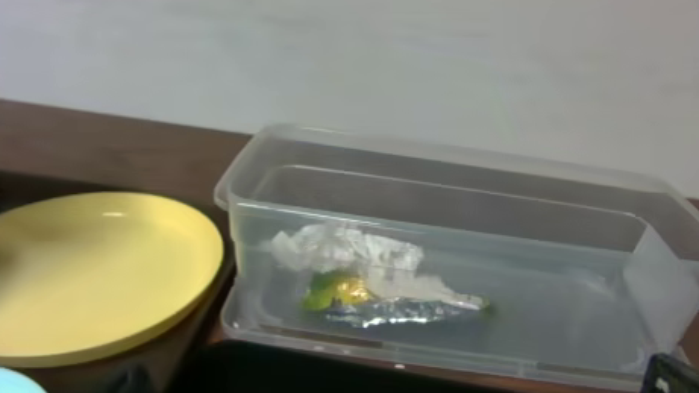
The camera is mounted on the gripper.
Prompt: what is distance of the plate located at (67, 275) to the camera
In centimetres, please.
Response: From where the picture was taken, the plate located at (67, 275) is about 36.4 centimetres away.

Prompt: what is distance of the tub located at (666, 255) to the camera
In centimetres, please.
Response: From where the picture was taken, the tub located at (666, 255) is about 33.4 centimetres away.

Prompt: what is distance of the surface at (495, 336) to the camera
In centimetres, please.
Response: From where the picture was taken, the surface at (495, 336) is about 32.7 centimetres away.

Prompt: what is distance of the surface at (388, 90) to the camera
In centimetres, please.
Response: From where the picture was taken, the surface at (388, 90) is about 58.0 centimetres away.

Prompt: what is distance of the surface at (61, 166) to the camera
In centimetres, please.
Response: From where the picture was taken, the surface at (61, 166) is about 52.0 centimetres away.

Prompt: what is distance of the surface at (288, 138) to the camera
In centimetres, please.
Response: From where the picture was taken, the surface at (288, 138) is about 37.5 centimetres away.

